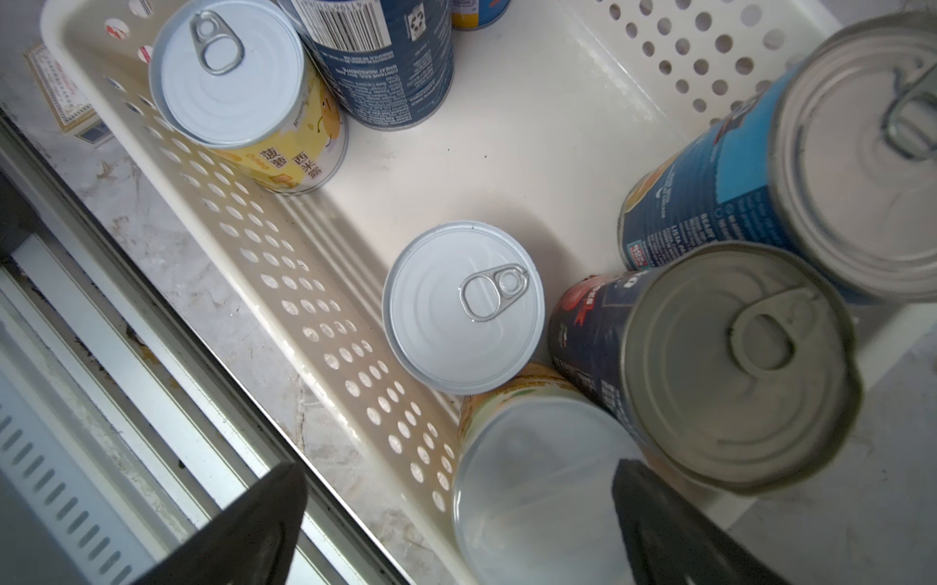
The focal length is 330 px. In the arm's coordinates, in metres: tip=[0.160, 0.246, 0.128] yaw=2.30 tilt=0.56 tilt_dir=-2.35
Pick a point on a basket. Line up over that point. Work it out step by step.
Basket: at (305, 283)
Going straight down, the gripper lands at: (467, 443)
Gap right in the picture: about -0.090 m
Gap up in the picture: about 0.062 m
Picture right, in the arm's axes = (cos(yaw), sin(yaw)) = (cos(2.30), sin(2.30)) = (-0.666, 0.746)
Picture up, in the arm's axes = (-sin(yaw), cos(yaw)) = (-0.746, -0.666)
Move = gap right * picture right + gap up * picture up = -0.090 * (-0.666, 0.746) + 0.062 * (-0.746, -0.666) = (0.014, -0.108) m
Goal = tip + move = (0.160, 0.246) + (0.014, -0.108) = (0.174, 0.138) m
Length of the move = sqrt(0.014^2 + (-0.108)^2) = 0.109 m
Lined up already (within 0.02 m)? 0.109 >= 0.02, so no
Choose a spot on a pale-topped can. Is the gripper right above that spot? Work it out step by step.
Pale-topped can: at (538, 485)
Going straight down, the gripper lands at: (467, 443)
Gap right in the picture: about 0.026 m
Gap up in the picture: about -0.013 m
Picture right, in the arm's axes = (cos(yaw), sin(yaw)) = (cos(2.30), sin(2.30)) = (-0.666, 0.746)
Picture up, in the arm's axes = (-sin(yaw), cos(yaw)) = (-0.746, -0.666)
Move = gap right * picture right + gap up * picture up = 0.026 * (-0.666, 0.746) + (-0.013) * (-0.746, -0.666) = (-0.008, 0.028) m
Goal = tip + move = (0.160, 0.246) + (-0.008, 0.028) = (0.152, 0.274) m
Length of the move = sqrt((-0.008)^2 + 0.028^2) = 0.029 m
Lined up (within 0.02 m)? 0.029 >= 0.02, so no
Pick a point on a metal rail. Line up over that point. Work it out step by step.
Metal rail: at (166, 405)
Going straight down, the gripper lands at: (467, 443)
Gap right in the picture: about -0.199 m
Gap up in the picture: about -0.008 m (measured in the arm's xy plane; from this camera angle, the point appears above the landing spot)
Picture right, in the arm's axes = (cos(yaw), sin(yaw)) = (cos(2.30), sin(2.30)) = (-0.666, 0.746)
Picture up, in the arm's axes = (-sin(yaw), cos(yaw)) = (-0.746, -0.666)
Move = gap right * picture right + gap up * picture up = -0.199 * (-0.666, 0.746) + (-0.008) * (-0.746, -0.666) = (0.139, -0.143) m
Goal = tip + move = (0.160, 0.246) + (0.139, -0.143) = (0.299, 0.103) m
Length of the move = sqrt(0.139^2 + (-0.143)^2) = 0.199 m
Lined up already (within 0.02 m)? 0.199 >= 0.02, so no
